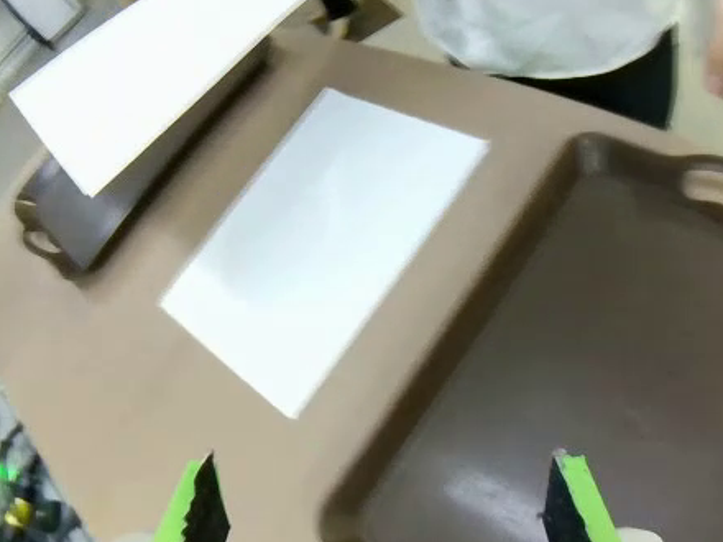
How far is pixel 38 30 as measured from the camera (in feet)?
10.938

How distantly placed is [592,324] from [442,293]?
0.404 feet

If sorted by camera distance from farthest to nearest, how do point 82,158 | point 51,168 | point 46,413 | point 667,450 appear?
1. point 51,168
2. point 46,413
3. point 82,158
4. point 667,450

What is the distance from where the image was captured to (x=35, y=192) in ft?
2.634

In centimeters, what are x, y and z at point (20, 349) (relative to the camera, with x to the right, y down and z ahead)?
(-43.3, 9.5, 66.2)

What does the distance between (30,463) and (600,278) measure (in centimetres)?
79.2

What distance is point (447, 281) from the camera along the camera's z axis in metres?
0.475

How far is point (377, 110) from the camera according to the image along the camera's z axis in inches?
23.70

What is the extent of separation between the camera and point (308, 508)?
16.91 inches

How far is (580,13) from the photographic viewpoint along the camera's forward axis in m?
0.578

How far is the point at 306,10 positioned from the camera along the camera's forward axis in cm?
231.9

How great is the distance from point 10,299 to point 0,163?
9.038 feet

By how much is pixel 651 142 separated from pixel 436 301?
0.232 meters

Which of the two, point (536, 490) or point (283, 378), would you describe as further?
point (283, 378)

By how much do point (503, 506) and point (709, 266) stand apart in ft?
0.756

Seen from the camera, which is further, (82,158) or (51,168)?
(51,168)

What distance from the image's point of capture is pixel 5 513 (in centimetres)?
70.6

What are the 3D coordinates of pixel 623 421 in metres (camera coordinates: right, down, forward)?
(0.176, 0.101, 0.364)

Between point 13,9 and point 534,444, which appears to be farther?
point 13,9

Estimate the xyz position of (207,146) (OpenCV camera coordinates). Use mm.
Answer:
(-184, -149, 684)

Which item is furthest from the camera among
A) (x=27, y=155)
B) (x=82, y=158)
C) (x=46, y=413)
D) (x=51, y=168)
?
(x=27, y=155)

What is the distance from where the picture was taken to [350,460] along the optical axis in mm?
407

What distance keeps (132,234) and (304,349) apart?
298 mm
